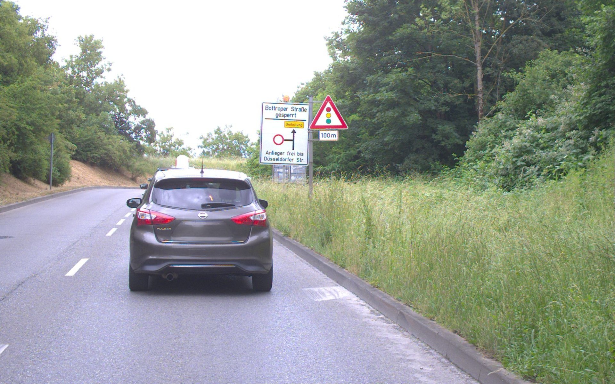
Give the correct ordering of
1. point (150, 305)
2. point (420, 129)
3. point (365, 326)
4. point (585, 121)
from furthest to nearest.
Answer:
point (420, 129), point (585, 121), point (150, 305), point (365, 326)

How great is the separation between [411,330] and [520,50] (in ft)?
112

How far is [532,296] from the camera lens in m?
8.10

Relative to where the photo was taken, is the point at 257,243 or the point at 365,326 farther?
the point at 257,243

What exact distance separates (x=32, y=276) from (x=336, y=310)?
5273mm

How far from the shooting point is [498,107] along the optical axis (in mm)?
43008

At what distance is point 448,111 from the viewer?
4563 cm

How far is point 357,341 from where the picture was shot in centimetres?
1002

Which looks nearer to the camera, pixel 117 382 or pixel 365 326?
pixel 117 382

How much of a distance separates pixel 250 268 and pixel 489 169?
740 inches

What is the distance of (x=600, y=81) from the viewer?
28206 millimetres

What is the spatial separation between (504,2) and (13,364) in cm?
3865

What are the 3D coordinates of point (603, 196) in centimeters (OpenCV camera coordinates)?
(408, 11, 1506)

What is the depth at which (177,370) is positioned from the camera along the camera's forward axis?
329 inches

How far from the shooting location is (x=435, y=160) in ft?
142

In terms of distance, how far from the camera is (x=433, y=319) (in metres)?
10.1

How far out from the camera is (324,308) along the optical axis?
12305mm

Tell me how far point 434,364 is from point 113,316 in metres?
3.88

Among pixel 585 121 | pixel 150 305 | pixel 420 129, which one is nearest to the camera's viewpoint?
pixel 150 305

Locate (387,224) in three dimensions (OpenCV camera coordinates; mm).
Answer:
(1102, 484, 14715)

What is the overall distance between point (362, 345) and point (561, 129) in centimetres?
2122

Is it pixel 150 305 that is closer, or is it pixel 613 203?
pixel 150 305

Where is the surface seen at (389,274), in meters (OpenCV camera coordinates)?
(1.00, 1.02, 12.98)
